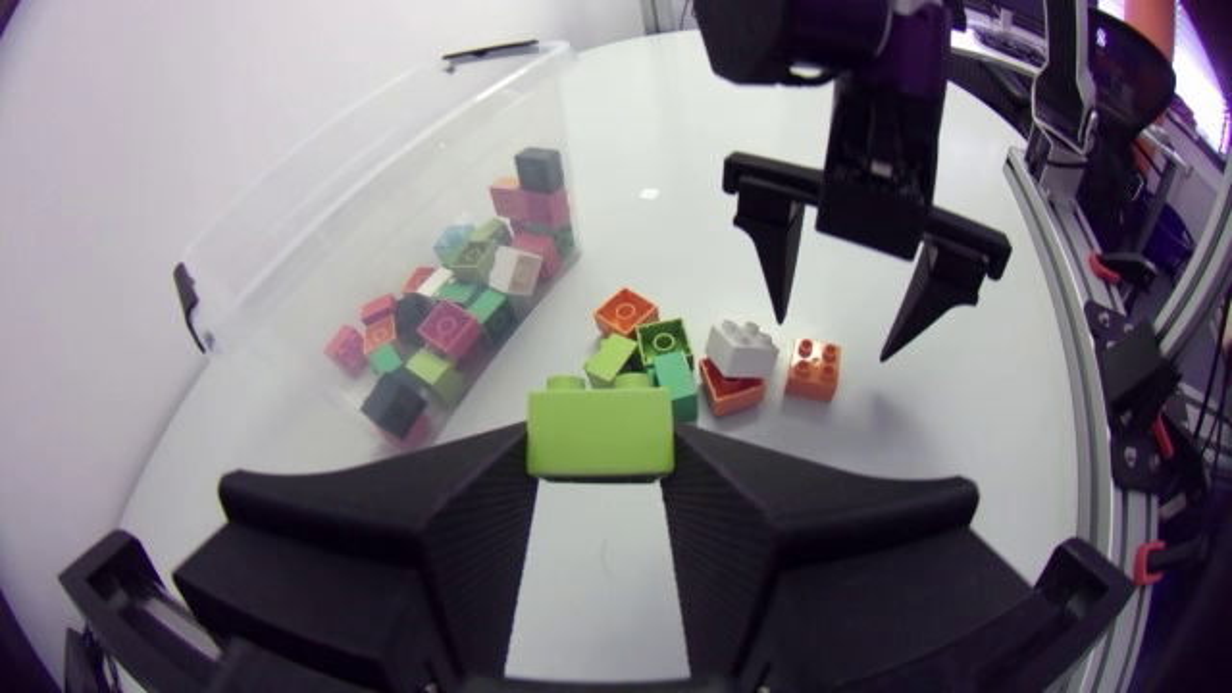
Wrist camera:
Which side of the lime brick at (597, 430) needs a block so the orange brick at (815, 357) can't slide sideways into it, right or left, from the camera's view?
right

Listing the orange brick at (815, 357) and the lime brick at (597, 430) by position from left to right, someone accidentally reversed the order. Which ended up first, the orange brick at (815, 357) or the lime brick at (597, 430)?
the orange brick

